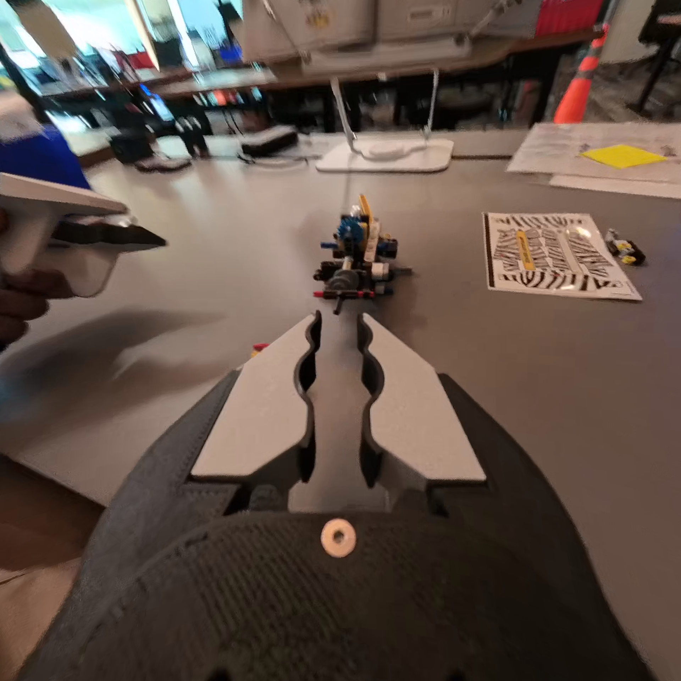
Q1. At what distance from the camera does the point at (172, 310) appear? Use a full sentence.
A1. The depth of the point at (172, 310) is 26.5 cm.

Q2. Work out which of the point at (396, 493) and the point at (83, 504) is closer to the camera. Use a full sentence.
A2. When the point at (396, 493) and the point at (83, 504) are compared by distance to the camera, the closer is the point at (396, 493).

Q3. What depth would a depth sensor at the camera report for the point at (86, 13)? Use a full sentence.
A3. The point at (86, 13) has a depth from the camera of 415.5 cm.

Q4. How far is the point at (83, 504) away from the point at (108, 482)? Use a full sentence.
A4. The point at (83, 504) and the point at (108, 482) sit about 2.2 cm from each other.

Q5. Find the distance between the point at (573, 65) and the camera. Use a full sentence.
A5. The point at (573, 65) sits 367.3 cm from the camera.

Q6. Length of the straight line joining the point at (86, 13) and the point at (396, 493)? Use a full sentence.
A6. Going straight from the point at (86, 13) to the point at (396, 493) covers 730.7 cm.

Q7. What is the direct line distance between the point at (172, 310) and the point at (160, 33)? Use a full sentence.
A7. The direct distance between the point at (172, 310) and the point at (160, 33) works out to 696.2 cm.

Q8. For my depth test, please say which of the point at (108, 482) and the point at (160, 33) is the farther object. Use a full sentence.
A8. Given the point at (108, 482) and the point at (160, 33), the farther one from the lens is the point at (160, 33).

